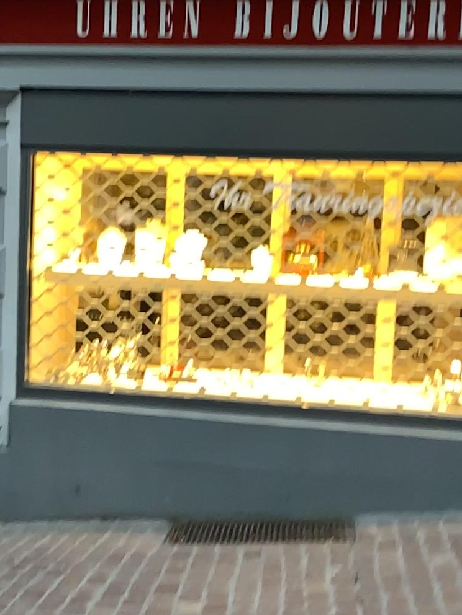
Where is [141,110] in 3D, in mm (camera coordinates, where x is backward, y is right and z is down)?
(-4922, -446, -991)

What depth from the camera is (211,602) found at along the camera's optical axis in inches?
155

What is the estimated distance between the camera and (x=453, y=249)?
16.1 ft

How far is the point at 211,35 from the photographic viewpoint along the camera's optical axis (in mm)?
4819

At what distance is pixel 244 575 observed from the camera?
4.17 m

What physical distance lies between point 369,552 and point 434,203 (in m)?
1.70

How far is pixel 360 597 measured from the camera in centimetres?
388

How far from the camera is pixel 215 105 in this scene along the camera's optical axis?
4.89 metres

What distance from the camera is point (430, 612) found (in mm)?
3791

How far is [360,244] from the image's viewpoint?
194 inches

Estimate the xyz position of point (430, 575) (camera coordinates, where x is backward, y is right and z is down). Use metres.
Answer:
(-4.09, 0.79, 1.07)

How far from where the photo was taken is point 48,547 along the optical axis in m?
4.70

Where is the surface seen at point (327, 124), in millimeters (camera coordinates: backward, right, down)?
(-4864, 470, -896)
